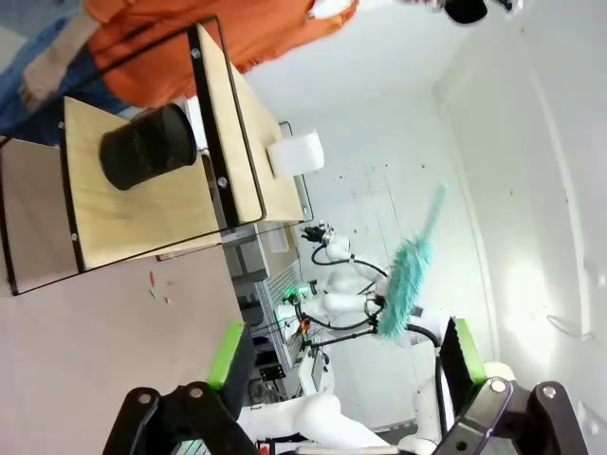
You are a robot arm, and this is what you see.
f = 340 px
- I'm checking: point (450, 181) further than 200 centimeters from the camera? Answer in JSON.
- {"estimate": true}
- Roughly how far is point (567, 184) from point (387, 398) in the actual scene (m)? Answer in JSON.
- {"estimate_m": 3.139}
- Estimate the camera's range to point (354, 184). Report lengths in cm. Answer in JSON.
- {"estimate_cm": 357.0}
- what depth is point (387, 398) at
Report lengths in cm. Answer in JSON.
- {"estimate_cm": 372.1}
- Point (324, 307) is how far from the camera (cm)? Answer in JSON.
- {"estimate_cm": 206.9}
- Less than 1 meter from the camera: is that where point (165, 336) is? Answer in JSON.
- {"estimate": true}
